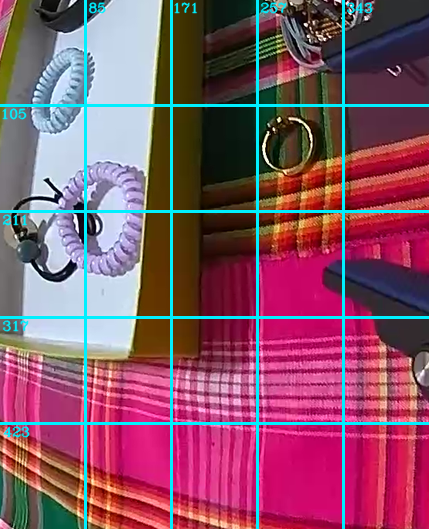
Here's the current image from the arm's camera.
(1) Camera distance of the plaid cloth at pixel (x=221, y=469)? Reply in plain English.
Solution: The picture puts the plaid cloth at pixel (x=221, y=469) at a depth of 17.2 centimetres.
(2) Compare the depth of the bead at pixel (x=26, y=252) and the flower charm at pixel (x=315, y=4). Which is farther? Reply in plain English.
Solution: Ranking the bead at pixel (x=26, y=252) and the flower charm at pixel (x=315, y=4) by depth, the farther comes out as the bead.
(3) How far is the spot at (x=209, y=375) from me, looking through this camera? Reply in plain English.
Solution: The spot at (x=209, y=375) appears at a camera distance of 18.0 centimetres.
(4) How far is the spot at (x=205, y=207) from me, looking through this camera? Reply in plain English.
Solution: From the viewpoint of this photo, the spot at (x=205, y=207) is 19.3 centimetres away.
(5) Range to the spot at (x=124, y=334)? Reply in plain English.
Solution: From the lens, the spot at (x=124, y=334) is about 20.8 centimetres away.
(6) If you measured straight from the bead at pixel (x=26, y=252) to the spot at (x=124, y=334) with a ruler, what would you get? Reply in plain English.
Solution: A straight line from the bead at pixel (x=26, y=252) to the spot at (x=124, y=334) would be 8.5 centimetres long.
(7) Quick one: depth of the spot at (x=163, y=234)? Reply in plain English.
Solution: The estimated depth of the spot at (x=163, y=234) from the camera is 17.1 centimetres.
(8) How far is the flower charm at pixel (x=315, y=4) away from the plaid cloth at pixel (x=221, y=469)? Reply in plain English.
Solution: Going straight from the flower charm at pixel (x=315, y=4) to the plaid cloth at pixel (x=221, y=469) covers 18.3 centimetres.
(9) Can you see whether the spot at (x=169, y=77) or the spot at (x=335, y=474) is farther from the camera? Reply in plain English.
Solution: From the camera's viewpoint, the farther of the spot at (x=169, y=77) and the spot at (x=335, y=474) is the spot at (x=169, y=77).
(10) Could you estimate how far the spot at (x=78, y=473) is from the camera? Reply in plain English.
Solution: The spot at (x=78, y=473) lies at roughly 21.8 centimetres from the camera.
